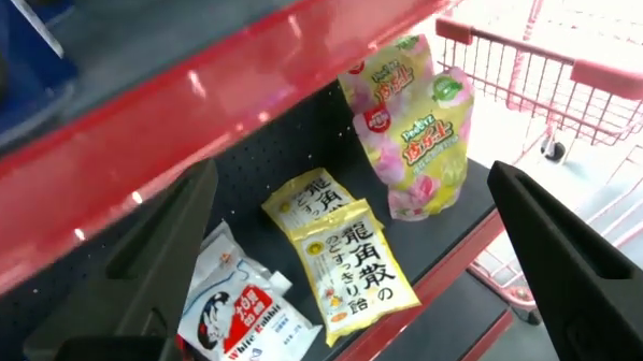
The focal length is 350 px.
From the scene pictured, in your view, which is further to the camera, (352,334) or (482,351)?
(482,351)

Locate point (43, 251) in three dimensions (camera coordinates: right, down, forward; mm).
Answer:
(-110, 28, 141)

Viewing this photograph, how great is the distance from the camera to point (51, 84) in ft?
0.465

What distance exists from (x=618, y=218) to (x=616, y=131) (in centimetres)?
80.5

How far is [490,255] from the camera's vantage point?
0.966 meters

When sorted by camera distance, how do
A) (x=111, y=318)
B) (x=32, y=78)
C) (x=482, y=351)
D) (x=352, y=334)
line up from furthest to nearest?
(x=482, y=351)
(x=352, y=334)
(x=32, y=78)
(x=111, y=318)

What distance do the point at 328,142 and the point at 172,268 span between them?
58.2 centimetres

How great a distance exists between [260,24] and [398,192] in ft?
1.301

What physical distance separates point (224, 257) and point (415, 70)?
1.414 ft

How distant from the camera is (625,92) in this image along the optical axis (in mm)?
379

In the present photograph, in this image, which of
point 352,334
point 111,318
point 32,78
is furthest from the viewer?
point 352,334

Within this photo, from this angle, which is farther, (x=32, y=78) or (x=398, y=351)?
(x=398, y=351)

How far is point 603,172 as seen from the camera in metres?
1.135

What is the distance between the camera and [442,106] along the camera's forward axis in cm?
47.2

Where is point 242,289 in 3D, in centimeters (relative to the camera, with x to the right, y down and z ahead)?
(-11.0, 15.3, 49.3)

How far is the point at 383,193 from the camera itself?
0.600 meters

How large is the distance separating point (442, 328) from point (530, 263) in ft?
2.656

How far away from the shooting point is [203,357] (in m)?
0.464

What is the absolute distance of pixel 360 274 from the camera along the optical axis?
49.2 cm

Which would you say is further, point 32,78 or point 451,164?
point 451,164

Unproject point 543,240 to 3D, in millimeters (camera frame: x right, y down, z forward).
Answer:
(60, 16, 94)

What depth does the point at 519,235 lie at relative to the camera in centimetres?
10.6

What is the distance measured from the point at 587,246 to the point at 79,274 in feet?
1.959
